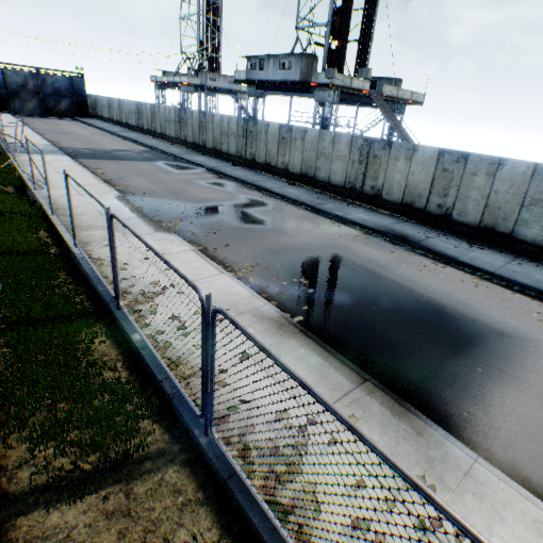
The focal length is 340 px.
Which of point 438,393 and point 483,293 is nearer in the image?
point 438,393

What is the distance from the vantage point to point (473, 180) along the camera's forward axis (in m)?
13.3

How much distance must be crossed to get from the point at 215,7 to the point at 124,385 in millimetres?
60400

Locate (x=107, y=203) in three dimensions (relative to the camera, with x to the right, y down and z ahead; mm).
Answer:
(-6588, -2773, 14072)

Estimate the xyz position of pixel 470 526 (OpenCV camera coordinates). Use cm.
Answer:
(112, 142, 193)

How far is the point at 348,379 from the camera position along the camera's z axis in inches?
237

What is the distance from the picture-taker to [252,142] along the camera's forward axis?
24.2m

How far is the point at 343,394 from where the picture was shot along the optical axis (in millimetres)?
5698

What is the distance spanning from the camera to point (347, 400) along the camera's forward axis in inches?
220

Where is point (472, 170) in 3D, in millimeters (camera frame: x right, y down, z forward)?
(8277, -4155, 13291)

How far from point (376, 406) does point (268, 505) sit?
2.33 m

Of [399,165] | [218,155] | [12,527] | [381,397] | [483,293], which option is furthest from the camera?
[218,155]

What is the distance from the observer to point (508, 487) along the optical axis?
4.43 m

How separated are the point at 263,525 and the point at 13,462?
10.6ft

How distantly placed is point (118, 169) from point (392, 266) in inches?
702

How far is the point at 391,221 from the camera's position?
15.3m

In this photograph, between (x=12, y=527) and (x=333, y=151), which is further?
(x=333, y=151)

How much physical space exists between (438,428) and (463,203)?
38.1 feet

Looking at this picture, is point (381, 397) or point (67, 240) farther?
point (67, 240)

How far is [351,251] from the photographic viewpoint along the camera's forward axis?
475 inches

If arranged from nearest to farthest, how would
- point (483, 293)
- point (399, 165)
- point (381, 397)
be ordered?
1. point (381, 397)
2. point (483, 293)
3. point (399, 165)

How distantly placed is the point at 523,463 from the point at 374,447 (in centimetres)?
431

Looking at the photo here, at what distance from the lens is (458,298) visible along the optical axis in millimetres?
9458
